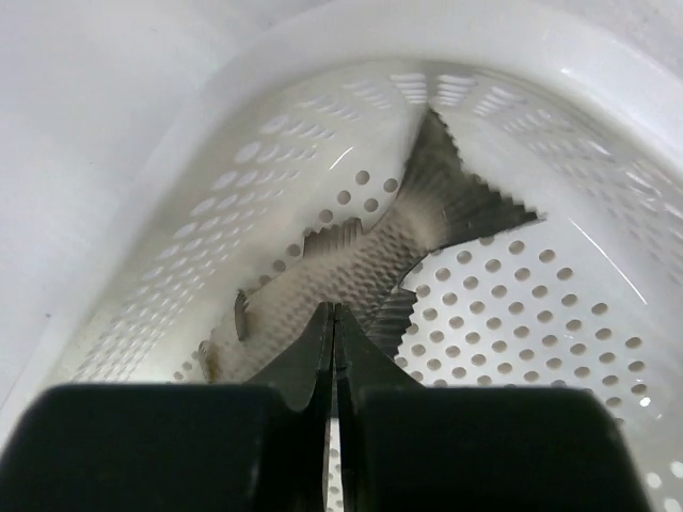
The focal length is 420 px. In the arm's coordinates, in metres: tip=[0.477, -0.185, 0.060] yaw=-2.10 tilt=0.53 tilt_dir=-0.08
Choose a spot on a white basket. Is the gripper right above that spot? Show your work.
White basket: at (290, 146)
Where the gripper would land: (357, 276)
Gap right in the picture: about -0.018 m
Gap up in the picture: about 0.057 m
Picture right, in the arm's axes = (cos(yaw), sin(yaw)) = (cos(-2.10), sin(-2.10)) = (-0.505, -0.863)
Picture up, in the arm's axes = (-sin(yaw), cos(yaw)) = (0.863, -0.505)
Move = gap right * picture right + gap up * picture up = -0.018 * (-0.505, -0.863) + 0.057 * (0.863, -0.505) = (0.058, -0.013) m
Goal = tip + move = (0.477, -0.185) + (0.058, -0.013) = (0.535, -0.198) m
Distance to move = sqrt(0.058^2 + (-0.013)^2) = 0.059 m
Lined up (within 0.02 m)? 0.059 >= 0.02, so no
